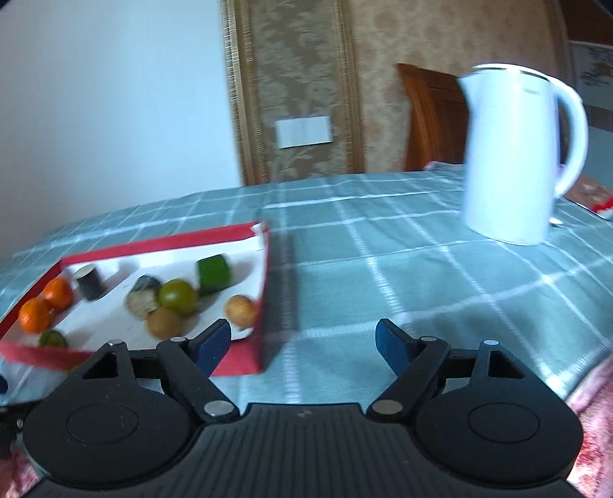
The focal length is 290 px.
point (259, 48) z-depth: 677 millimeters
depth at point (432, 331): 197 millimeters
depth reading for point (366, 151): 989 millimeters
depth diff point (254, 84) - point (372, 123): -234 millimeters
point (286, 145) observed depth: 832 millimeters
